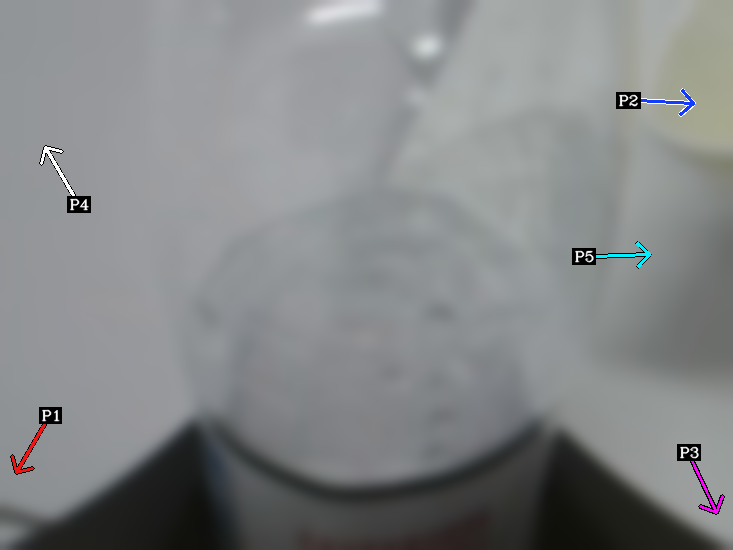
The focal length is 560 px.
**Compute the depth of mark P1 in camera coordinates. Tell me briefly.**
About 30.4 cm from the camera.

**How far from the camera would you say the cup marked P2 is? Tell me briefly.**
Maybe 27.3 cm.

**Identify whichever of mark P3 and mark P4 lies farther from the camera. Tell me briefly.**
Farther: mark P4

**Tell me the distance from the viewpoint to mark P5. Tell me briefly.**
23.9 cm, roughly.

